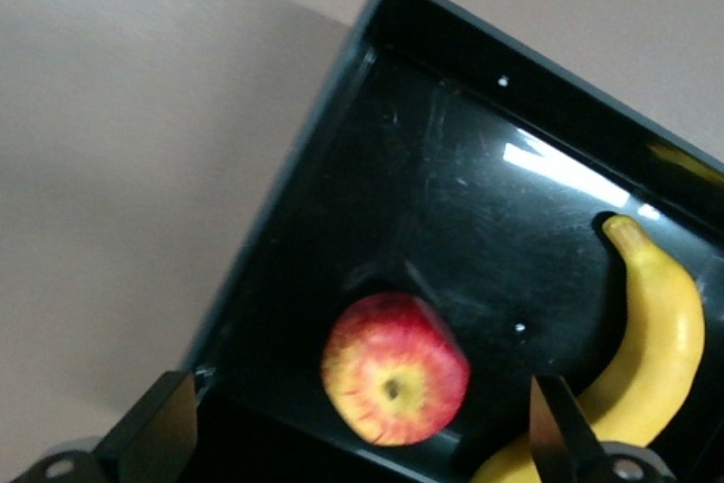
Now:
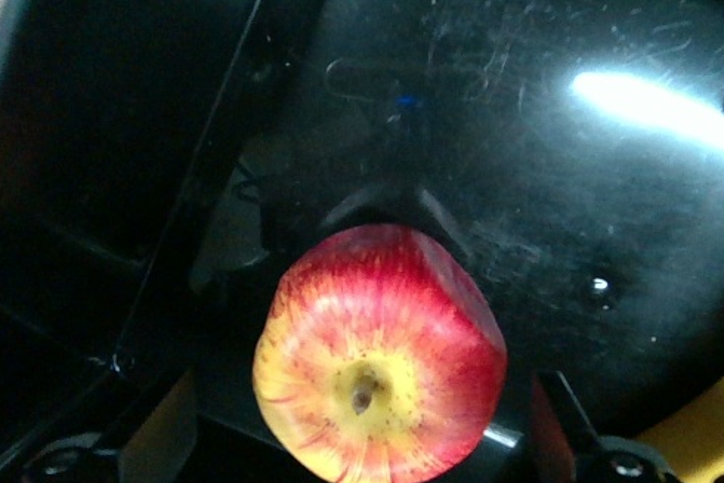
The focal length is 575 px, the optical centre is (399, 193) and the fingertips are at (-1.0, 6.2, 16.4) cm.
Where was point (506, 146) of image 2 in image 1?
[466, 245]
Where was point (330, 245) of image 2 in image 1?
[369, 306]
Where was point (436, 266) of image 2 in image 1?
[432, 318]
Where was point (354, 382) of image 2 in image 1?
[389, 383]
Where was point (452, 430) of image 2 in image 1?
[440, 409]
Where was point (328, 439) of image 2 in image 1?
[375, 415]
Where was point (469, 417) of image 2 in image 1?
[449, 401]
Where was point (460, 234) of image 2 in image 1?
[436, 296]
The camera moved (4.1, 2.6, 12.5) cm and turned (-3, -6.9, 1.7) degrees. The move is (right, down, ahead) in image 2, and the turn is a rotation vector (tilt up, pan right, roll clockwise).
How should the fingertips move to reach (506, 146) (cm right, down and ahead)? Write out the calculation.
Same point in image 1: (466, 245)
Lens distortion: small
Corrected for the turn = (466, 245) rotated by (3, 6.9, -1.7) degrees = (538, 212)
Shift in y = 212 - 146 = 66 px
Pixels from centre = 212 - 193 = 19 px
Depth = (focal length · move down - pixels from centre · move ahead) / shift = (575 · 2.6 - 19 · 12.5) / 66 = (1495 - 237.5) / 66 = 1257.5 / 66 = 19.1 cm
Right of the camera = (x - centre x) · depth / focal length = (506 - 399) · 19.1 / 575 = 3.6 cm
Down from the camera = (y - centre y) · depth / focal length = (146 - 193) · 19.1 / 575 = -1.6 cm
From the fingertips = (right, down, depth) - fingertips = (3.6, -1.6, 19.1) - (-1.0, 6.2, 16.4) = (4.6, -7.8, 2.7) cm
Between the fingers? no
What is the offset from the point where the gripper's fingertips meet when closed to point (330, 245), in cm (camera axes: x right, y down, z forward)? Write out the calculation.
Same point in image 1: (369, 306)
Lens distortion: small
Corrected for the turn = (369, 306) rotated by (3, 6.9, -1.7) degrees = (441, 275)
Shift in x = 441 - 330 = 111 px
Pixels from centre = 441 - 399 = 42 px
Depth = (focal length · move right - pixels from centre · move ahead) / shift = (575 · 4.1 - 42 · 12.5) / 111 = (2357.5 - 525) / 111 = 1832.5 / 111 = 16.5 cm
Right of the camera = (x - centre x) · depth / focal length = (330 - 399) · 16.5 / 575 = -2.0 cm
Down from the camera = (y - centre y) · depth / focal length = (245 - 193) · 16.5 / 575 = 1.5 cm
From the fingertips = (right, down, depth) - fingertips = (-2.0, 1.5, 16.5) - (-1.0, 6.2, 16.4) = (-1.0, -4.7, 0.1) cm
Between the fingers? no
